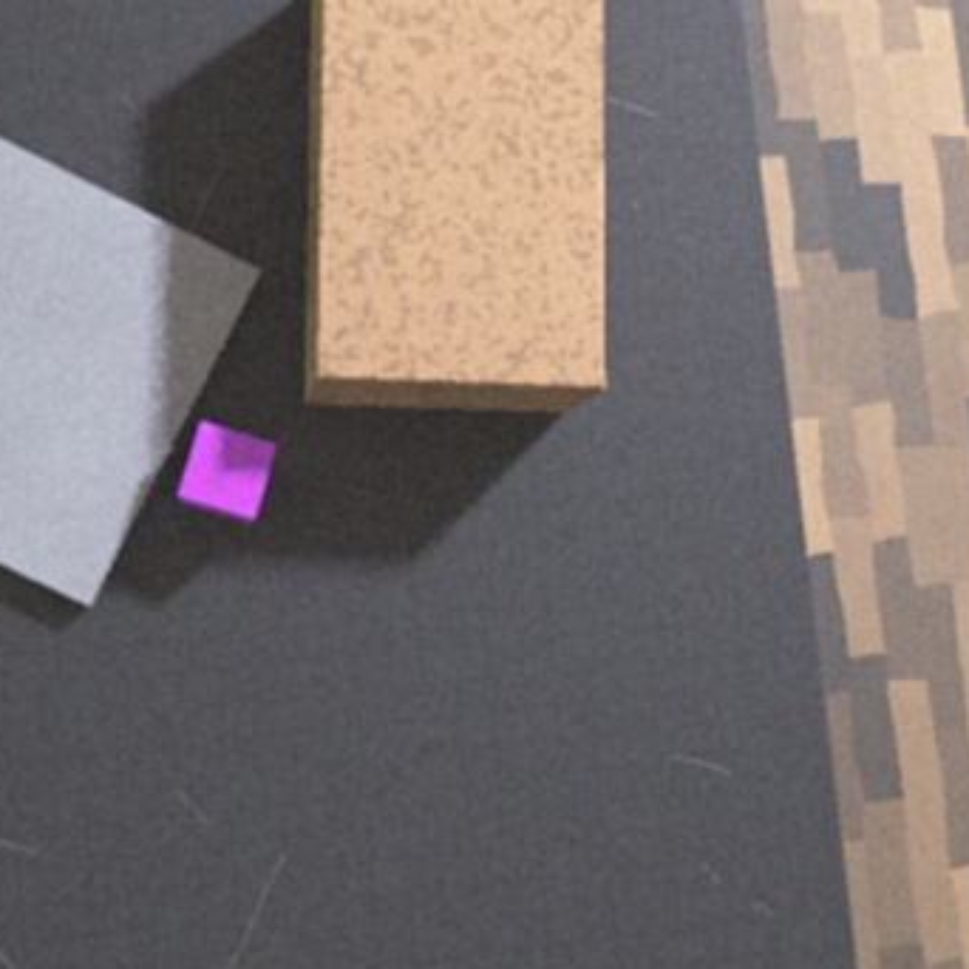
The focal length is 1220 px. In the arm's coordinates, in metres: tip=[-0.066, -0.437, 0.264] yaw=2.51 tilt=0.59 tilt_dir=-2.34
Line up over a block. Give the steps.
Block: pixel (228, 471)
Spot straight below the gripper: (283, 713)
Offset right in the image ≈ -0.017 m
Offset up in the image ≈ 0.066 m
Image right, in the arm's axes = (cos(yaw), sin(yaw)) = (cos(2.51), sin(2.51)) = (-0.807, 0.590)
Image up, in the arm's axes = (-sin(yaw), cos(yaw)) = (-0.590, -0.807)
Move = offset right × image right + offset up × image up = -0.017 × (-0.807, 0.590) + 0.066 × (-0.590, -0.807) = (-0.025, -0.063) m
New position = tip + move = (-0.066, -0.437) + (-0.025, -0.063) = (-0.091, -0.500) m
Distance to move = √((-0.025)² + (-0.063)²) = 0.068 m
Lined up already (within 0.02 m)? 0.068 ≥ 0.02, so no
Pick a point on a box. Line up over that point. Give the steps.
Box: pixel (454, 205)
Spot straight below the gripper: (283, 713)
Offset right in the image ≈ 0.041 m
Offset up in the image ≈ 0.135 m
Image right, in the arm's axes = (cos(yaw), sin(yaw)) = (cos(2.51), sin(2.51)) = (-0.807, 0.590)
Image up, in the arm's axes = (-sin(yaw), cos(yaw)) = (-0.590, -0.807)
Move = offset right × image right + offset up × image up = 0.041 × (-0.807, 0.590) + 0.135 × (-0.590, -0.807) = (-0.113, -0.085) m
New position = tip + move = (-0.066, -0.437) + (-0.113, -0.085) = (-0.179, -0.522) m
Distance to move = √((-0.113)² + (-0.085)²) = 0.141 m
Lined up already (within 0.02 m)? 0.141 ≥ 0.02, so no
